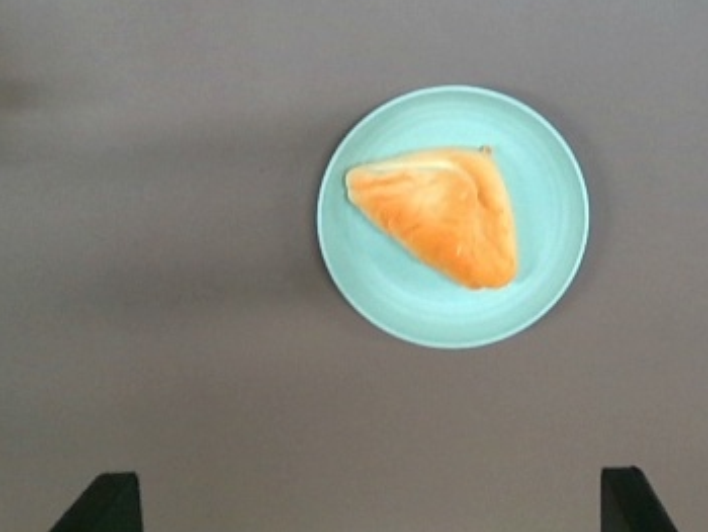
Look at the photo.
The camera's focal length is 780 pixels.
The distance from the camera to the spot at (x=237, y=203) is 60.2 cm.
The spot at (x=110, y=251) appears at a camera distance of 62.5 cm.
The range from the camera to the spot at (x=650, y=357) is 60.9 cm.
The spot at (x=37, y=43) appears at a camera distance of 58.0 cm.
